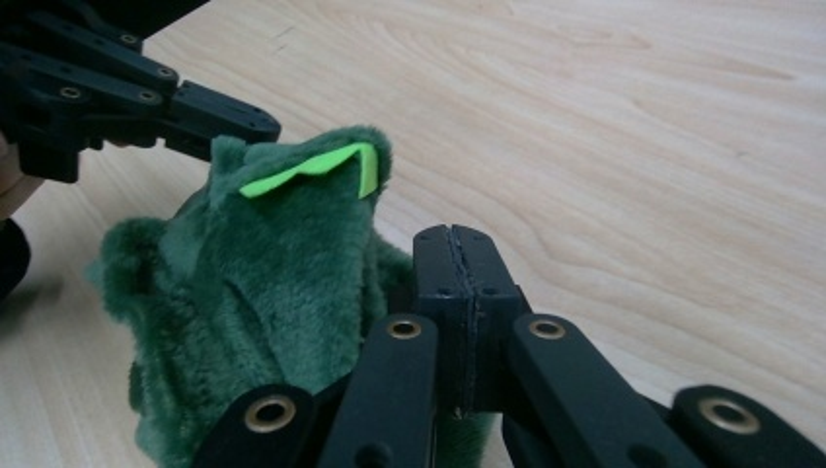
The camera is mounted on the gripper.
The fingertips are 0.068 m off the work surface.
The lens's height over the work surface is 0.162 m.
